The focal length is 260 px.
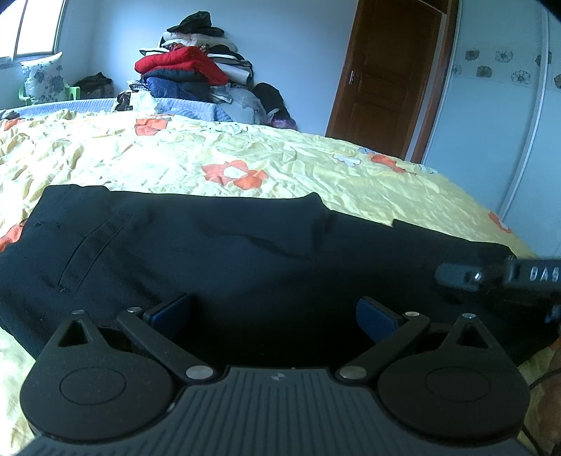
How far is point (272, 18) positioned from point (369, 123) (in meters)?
1.28

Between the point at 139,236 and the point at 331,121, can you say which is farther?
the point at 331,121

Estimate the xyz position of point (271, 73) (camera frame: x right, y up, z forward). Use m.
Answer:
(-0.070, 1.376, 1.916)

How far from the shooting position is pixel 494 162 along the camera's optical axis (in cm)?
74.8

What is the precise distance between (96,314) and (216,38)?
7.125 ft

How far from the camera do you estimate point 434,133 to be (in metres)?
1.18

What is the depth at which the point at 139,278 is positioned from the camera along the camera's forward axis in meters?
0.14

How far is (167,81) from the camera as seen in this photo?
1.33m

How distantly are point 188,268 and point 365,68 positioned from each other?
7.795 ft

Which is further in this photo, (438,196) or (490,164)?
(490,164)

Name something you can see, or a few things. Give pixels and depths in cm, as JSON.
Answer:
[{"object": "black pants", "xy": [217, 253], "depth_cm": 16.8}, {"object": "yellow flowered bedsheet", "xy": [175, 158], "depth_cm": 35.3}]

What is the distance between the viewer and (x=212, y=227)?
0.19 metres

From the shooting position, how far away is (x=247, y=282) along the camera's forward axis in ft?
0.49

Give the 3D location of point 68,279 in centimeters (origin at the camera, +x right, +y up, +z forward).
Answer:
(-13.7, -2.8, 12.6)

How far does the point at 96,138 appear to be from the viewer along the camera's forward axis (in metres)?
0.37

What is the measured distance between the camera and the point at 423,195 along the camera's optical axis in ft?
1.45

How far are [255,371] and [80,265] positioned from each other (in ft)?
0.48

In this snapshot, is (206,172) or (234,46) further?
(234,46)
